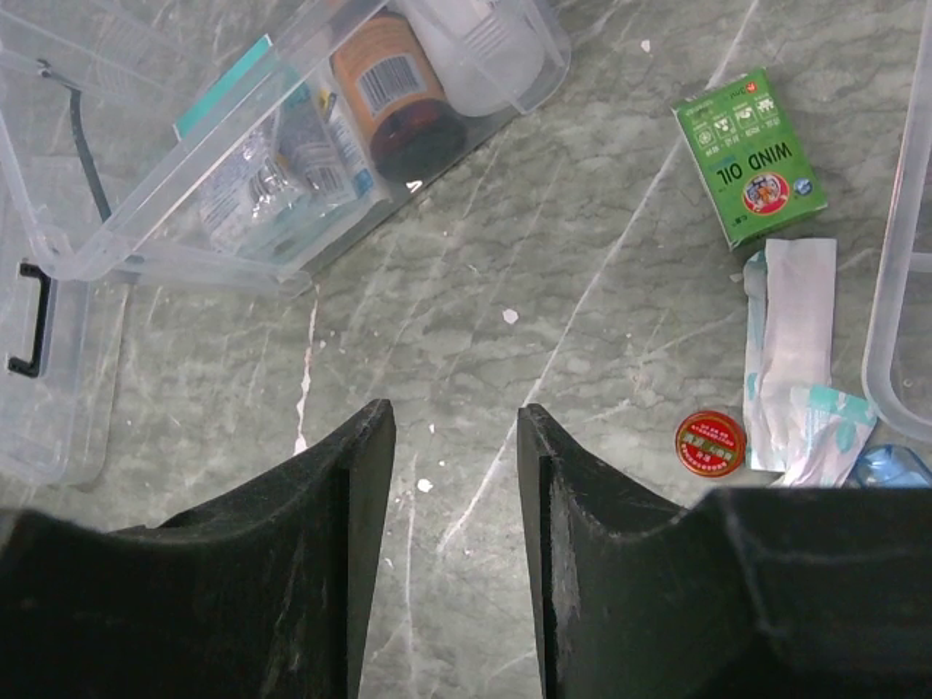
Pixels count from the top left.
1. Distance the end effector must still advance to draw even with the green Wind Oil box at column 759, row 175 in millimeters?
96
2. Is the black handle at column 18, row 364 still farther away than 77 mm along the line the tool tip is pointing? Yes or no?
Yes.
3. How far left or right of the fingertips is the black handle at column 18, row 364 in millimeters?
left by 326
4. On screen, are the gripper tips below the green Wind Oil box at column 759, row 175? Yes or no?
Yes.
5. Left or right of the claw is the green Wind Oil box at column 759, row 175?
right
